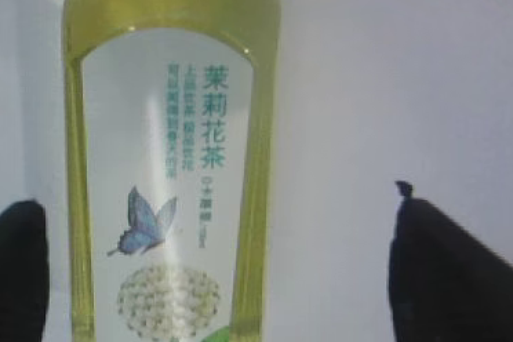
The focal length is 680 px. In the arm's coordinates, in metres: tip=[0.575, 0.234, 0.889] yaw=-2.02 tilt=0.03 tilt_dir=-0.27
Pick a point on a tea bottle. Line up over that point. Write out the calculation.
Tea bottle: pixel (168, 106)
Spot straight below the gripper: (219, 126)
Offset right in the image: about -0.013 m
Offset up in the image: about 0.006 m
Image right, in the arm's axes = (cos(yaw), sin(yaw)) = (cos(-2.02), sin(-2.02)) = (-0.434, -0.901)
Image up, in the arm's axes = (-sin(yaw), cos(yaw)) = (0.901, -0.434)
Move = offset right * image right + offset up * image up = -0.013 * (-0.434, -0.901) + 0.006 * (0.901, -0.434) = (0.011, 0.009) m
Target = tip + move = (0.575, 0.234) + (0.011, 0.009) = (0.586, 0.243) m
Distance to move = sqrt(0.011^2 + 0.009^2) = 0.014 m
Already lined up (within 0.02 m)? 0.014 < 0.02, so yes
